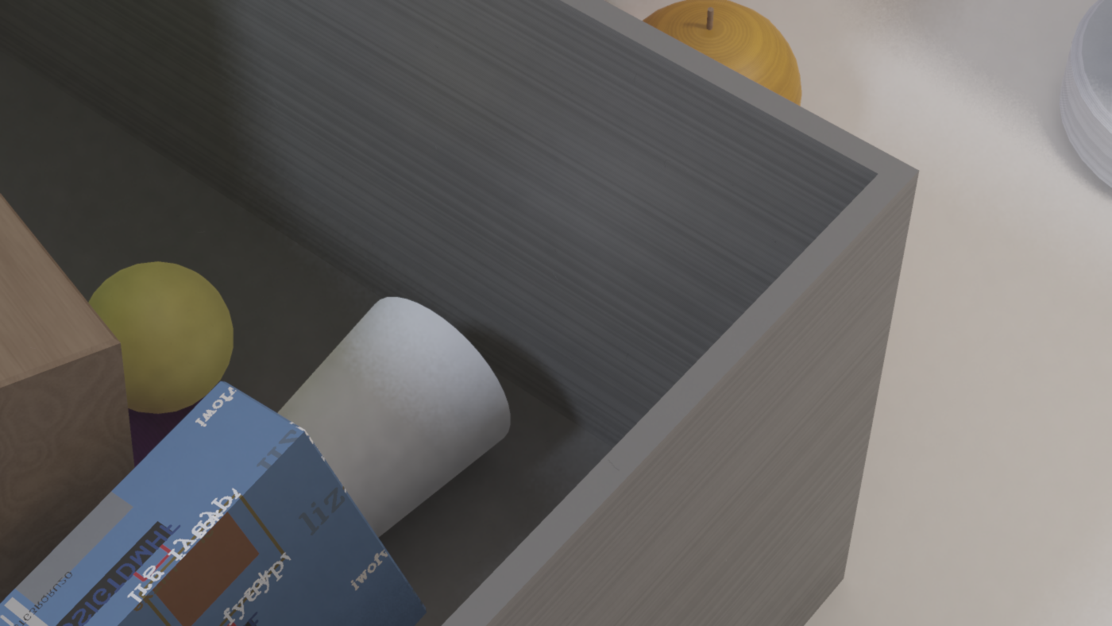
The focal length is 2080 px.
Please verify whether the lens is less than 200 cm from the surface at (484, 513).

Yes.

How far into the scene is the surface at (237, 346), counting from the camera in cm? Leave out the unit.

83.5

The ball seen at (166, 334) vs the surface at (750, 519), which is nearer the lens?

surface at (750, 519)

Compute the depth of the surface at (753, 59) in camera coordinates. Report lengths in cm. Leave out the unit.

84.1

How far off is the surface at (13, 606) from whoever took this picture in cm? Leave out the unit.

54.3

how far away is the surface at (265, 398) from the camera in this shot
Report lengths in cm. Leave out the unit.

81.8

distance from the surface at (265, 398) to the ball seen at (166, 334) in cm? Leave out the unit.

7.6

